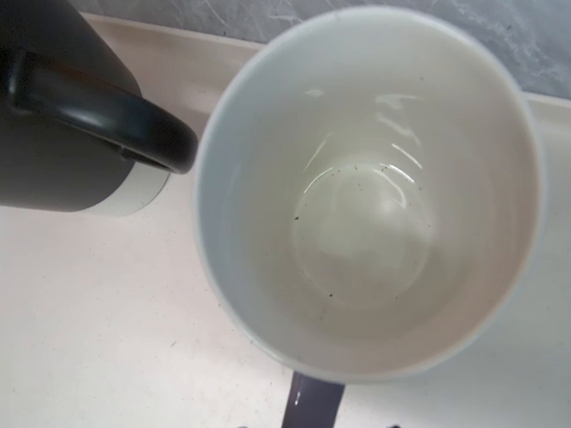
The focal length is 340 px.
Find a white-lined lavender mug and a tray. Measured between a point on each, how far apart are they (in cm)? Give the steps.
White-lined lavender mug: at (370, 203), depth ≈ 16.7 cm
Tray: at (92, 378), depth ≈ 18.2 cm
Difference in the image plane ≈ 17.2 cm
Depth difference = 18.2 − 16.7 = 1.5 cm
Distance = √(difference in the image plane² + depth difference²) = √(17.2² + 1.5²) = 17.3 cm
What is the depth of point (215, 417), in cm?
17.1
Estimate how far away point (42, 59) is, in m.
0.093
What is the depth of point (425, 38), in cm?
8.4
